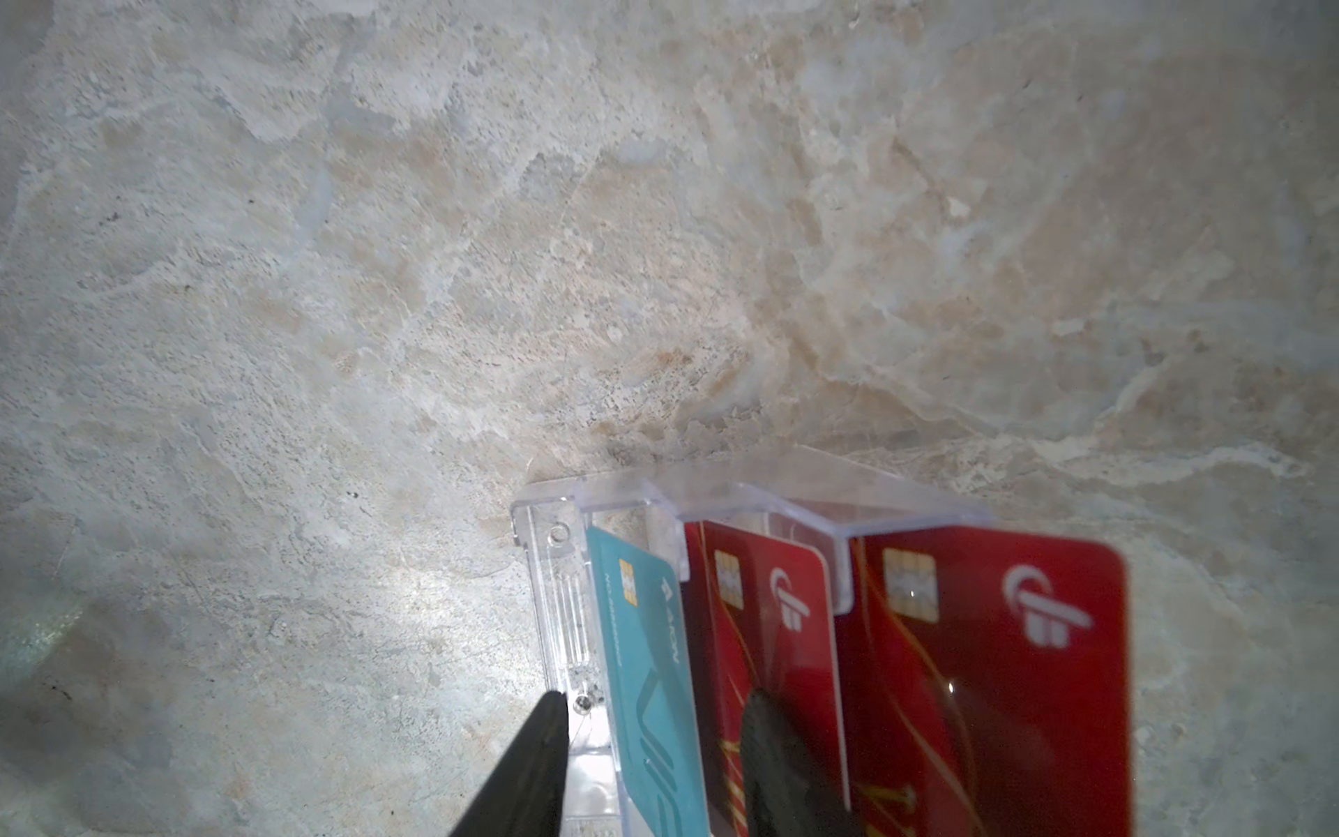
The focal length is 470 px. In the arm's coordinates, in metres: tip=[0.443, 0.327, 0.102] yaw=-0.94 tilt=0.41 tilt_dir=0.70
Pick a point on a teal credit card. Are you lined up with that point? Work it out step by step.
Teal credit card: pixel (646, 653)
Where the gripper would land: (644, 656)
Offset right in the picture ≈ 0.001 m
Offset up in the picture ≈ -0.001 m
Picture right, in the arm's axes = (cos(yaw), sin(yaw)) = (cos(-0.94), sin(-0.94)) = (0.590, -0.808)
Picture up, in the arm's axes = (-sin(yaw), cos(yaw)) = (0.808, 0.590)
Move = offset right × picture right + offset up × picture up = 0.001 × (0.590, -0.808) + (-0.001) × (0.808, 0.590) = (0.000, -0.001) m
New position = tip + move = (0.443, 0.327) + (0.000, -0.001) = (0.443, 0.326) m
Length of the move = √(0.000² + (-0.001)²) = 0.001 m
Lined up (within 0.02 m)? 0.001 < 0.02, so yes
